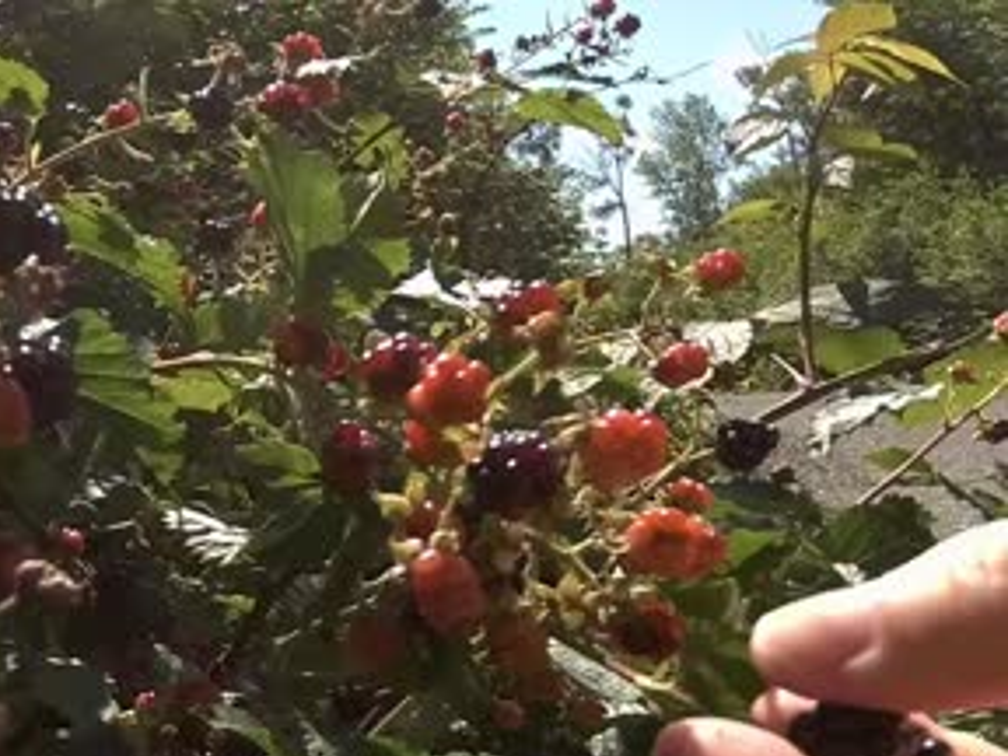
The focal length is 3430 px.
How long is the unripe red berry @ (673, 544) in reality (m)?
approximately 0.016 m
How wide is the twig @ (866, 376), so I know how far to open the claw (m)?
approximately 0.003 m
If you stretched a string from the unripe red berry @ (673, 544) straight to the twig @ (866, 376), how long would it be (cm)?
approximately 33.5 cm
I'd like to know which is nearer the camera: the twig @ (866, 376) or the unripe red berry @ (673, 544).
the unripe red berry
